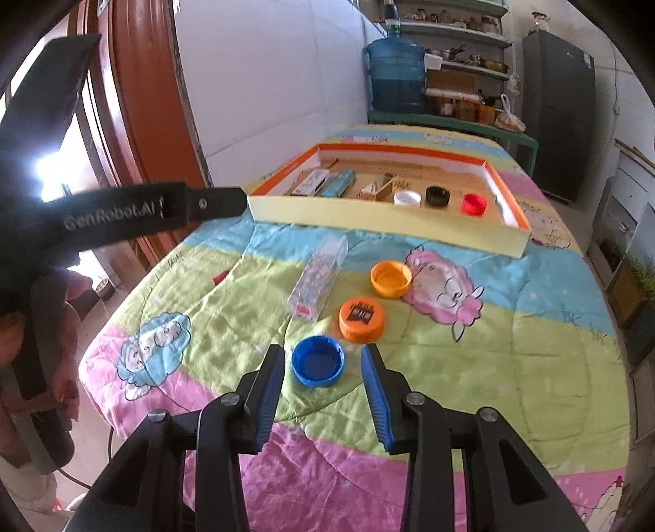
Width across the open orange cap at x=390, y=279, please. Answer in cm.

Approx. 3.2 cm.

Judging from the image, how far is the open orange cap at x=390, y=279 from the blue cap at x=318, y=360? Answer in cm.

Approx. 8.4 cm.

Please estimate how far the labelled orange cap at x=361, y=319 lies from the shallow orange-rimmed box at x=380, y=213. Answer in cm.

Approx. 11.5 cm.

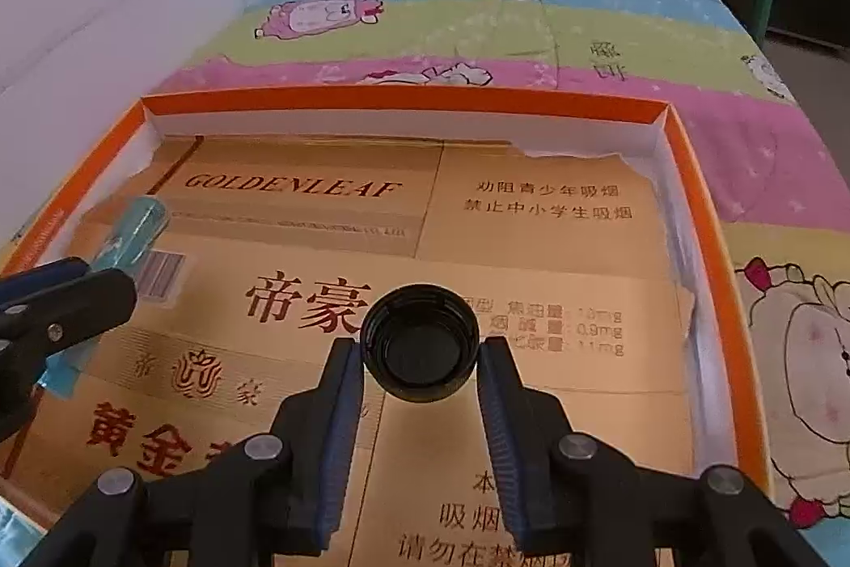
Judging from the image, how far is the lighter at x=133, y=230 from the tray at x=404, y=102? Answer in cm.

Approx. 14.4 cm.

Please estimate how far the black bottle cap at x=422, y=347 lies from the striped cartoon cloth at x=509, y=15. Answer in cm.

Approx. 34.0 cm.

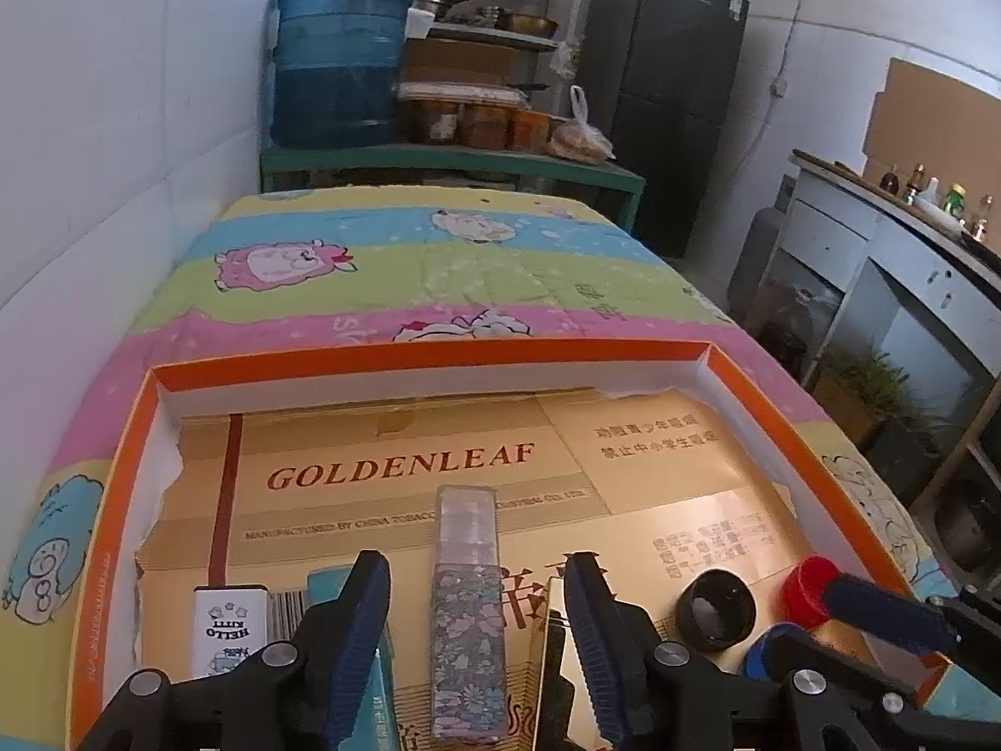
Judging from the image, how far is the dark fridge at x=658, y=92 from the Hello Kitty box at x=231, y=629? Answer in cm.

Approx. 219.7 cm.

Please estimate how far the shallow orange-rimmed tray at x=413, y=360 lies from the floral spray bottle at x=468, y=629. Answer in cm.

Approx. 12.9 cm.

